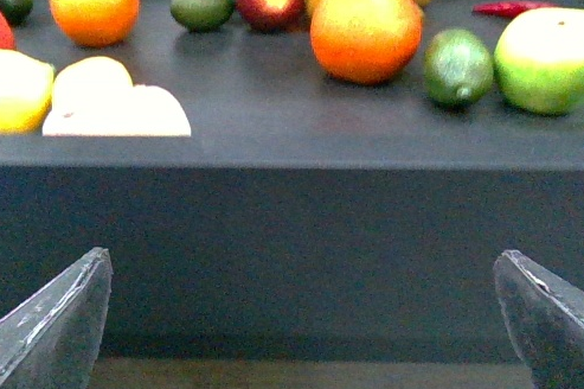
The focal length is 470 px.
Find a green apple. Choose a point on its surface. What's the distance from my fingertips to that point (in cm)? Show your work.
Where the fingertips would meet: at (297, 267), depth: about 10.0 cm
Green apple: at (556, 59), depth: about 33.1 cm
Ahead = object depth - fingertip depth = 33.1 - 10.0 = 23.1 cm
Right of the fingertips: about 20.1 cm
Down from the fingertips: about -9.4 cm
Distance = sqrt(ahead^2 + right^2 + down^2) = sqrt(23.1^2 + 20.1^2 + (-9.4)^2) = 32.0 cm
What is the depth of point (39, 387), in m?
0.073
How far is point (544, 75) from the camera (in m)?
0.336
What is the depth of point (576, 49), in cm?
32.8
